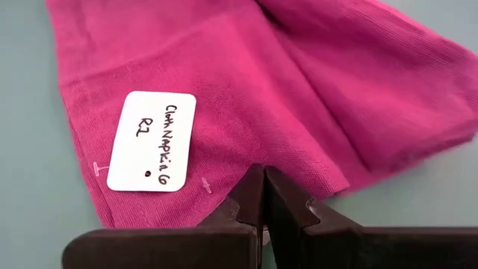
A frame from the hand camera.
Operator: Quick check: width of the tag in cm? Use a full sentence.
Robot: The estimated width of the tag is 3.6 cm.
Operator: If I'm looking through this camera, how far away is the tag in cm? Use a full sentence.
Robot: The range from the camera to the tag is 11.5 cm.
Operator: I want to know how far the tag at <148, 164> is from the towel at <332, 88>. Give it in cm. Use a full sentence.
Robot: A straight line from the tag at <148, 164> to the towel at <332, 88> would be 9.7 cm long.
